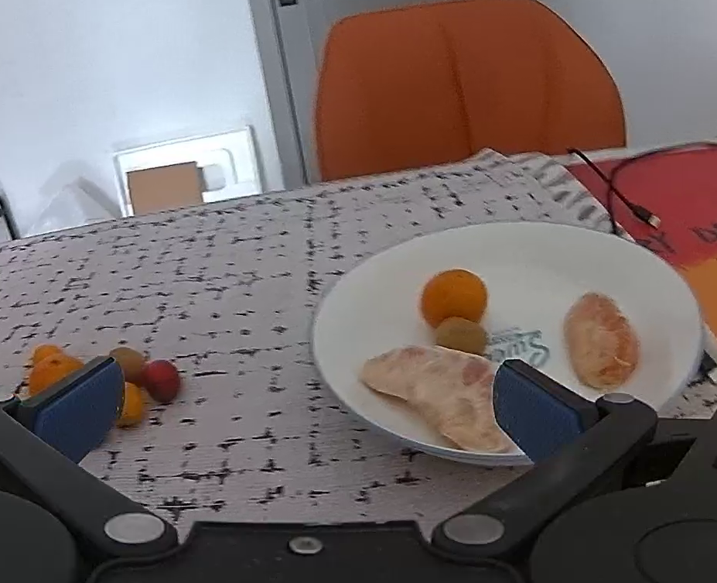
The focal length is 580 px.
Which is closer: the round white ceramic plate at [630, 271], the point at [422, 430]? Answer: point at [422, 430]
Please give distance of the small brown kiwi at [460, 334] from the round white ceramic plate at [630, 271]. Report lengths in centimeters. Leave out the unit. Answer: 11.5
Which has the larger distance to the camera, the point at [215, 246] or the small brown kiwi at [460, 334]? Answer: point at [215, 246]
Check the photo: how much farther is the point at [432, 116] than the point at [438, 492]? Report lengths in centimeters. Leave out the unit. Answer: 57.5
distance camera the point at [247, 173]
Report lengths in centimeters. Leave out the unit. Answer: 179.8
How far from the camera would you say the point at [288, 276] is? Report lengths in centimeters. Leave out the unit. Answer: 42.7
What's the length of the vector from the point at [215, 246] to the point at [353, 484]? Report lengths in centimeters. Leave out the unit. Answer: 29.8
